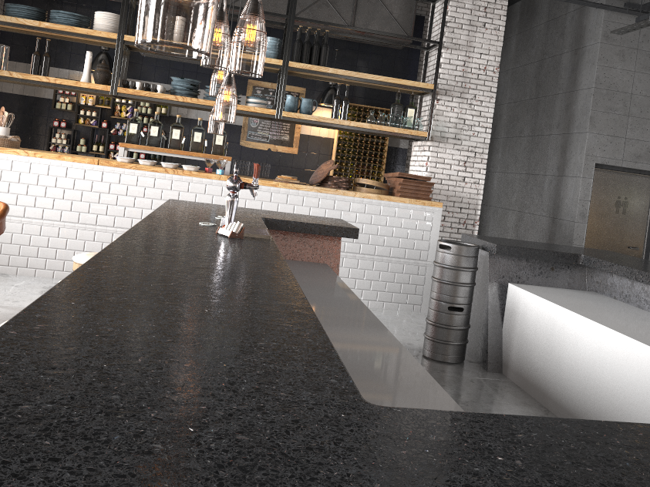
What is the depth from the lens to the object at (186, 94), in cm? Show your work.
Edges: (173, 94), (197, 96)
Physical size across the line of sight ~ 28.9 cm
Size in the image = sqrt((197 - 173)**2 + (96 - 94)**2) = 24 px
Focal length ~ 680 px
Distance = focal length * physical size / size in the image = 680 * 28.9 / 24 = 818.8 cm
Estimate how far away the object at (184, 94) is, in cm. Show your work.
Edges: (171, 92), (197, 95)
Physical size across the line of sight ~ 32.2 cm
Size in the image = sqrt((197 - 171)**2 + (95 - 92)**2) = 26 px
Distance = focal length * physical size / size in the image = 680 * 32.2 / 26 = 842.2 cm
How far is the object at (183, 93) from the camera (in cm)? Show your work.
Edges: (170, 90), (198, 94)
Physical size across the line of sight ~ 33.7 cm
Size in the image = sqrt((198 - 170)**2 + (94 - 90)**2) = 28 px
Distance = focal length * physical size / size in the image = 680 * 33.7 / 28 = 818.4 cm
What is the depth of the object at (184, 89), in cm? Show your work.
Edges: (170, 90), (198, 89)
Physical size across the line of sight ~ 33.6 cm
Size in the image = sqrt((198 - 170)**2 + (90 - 89)**2) = 28 px
Distance = focal length * physical size / size in the image = 680 * 33.6 / 28 = 816.0 cm
